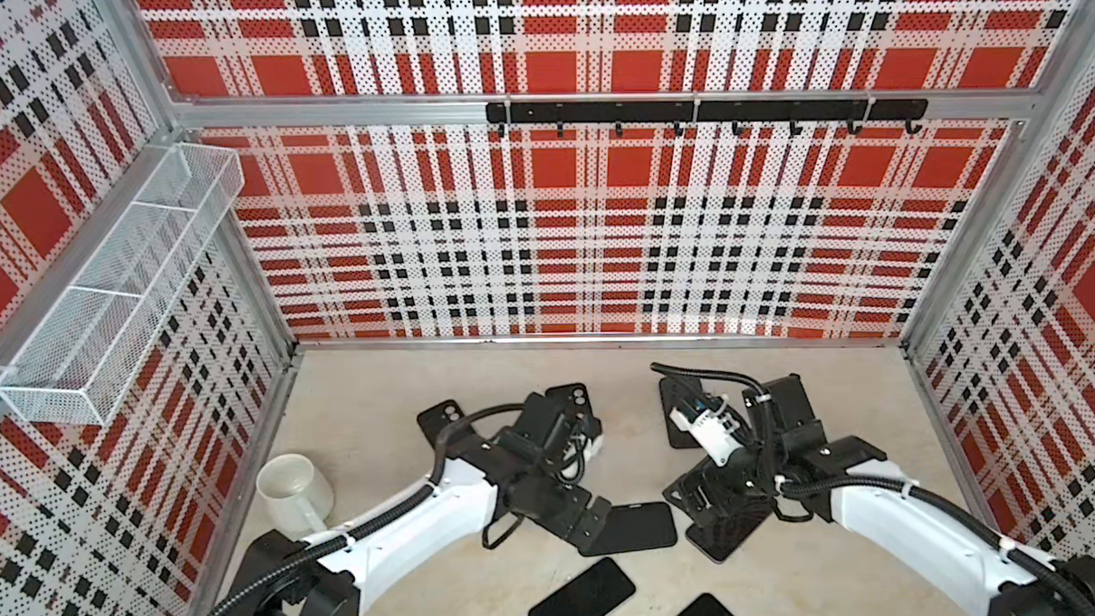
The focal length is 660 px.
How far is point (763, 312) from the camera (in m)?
1.250
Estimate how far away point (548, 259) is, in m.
1.157
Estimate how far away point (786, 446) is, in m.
0.686
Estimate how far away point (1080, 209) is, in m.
0.870
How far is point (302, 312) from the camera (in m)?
1.222
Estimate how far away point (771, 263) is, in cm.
116.3
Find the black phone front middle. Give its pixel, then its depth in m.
(603, 586), 0.930 m
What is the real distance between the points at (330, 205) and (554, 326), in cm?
44.7
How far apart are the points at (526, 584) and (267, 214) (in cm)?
71.2
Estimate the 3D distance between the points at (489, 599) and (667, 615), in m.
0.246
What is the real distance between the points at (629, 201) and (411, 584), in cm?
67.3
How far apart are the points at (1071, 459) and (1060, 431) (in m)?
0.043
